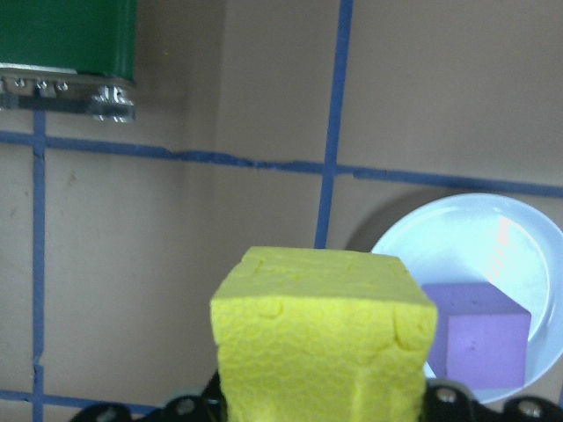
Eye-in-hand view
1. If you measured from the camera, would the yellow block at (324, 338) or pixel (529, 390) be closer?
the yellow block at (324, 338)
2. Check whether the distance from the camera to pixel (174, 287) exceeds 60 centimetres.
no
